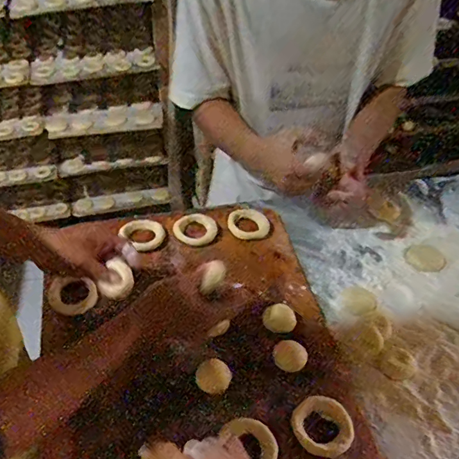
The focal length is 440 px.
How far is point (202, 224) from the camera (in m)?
0.783
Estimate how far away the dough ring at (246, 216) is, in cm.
79.5
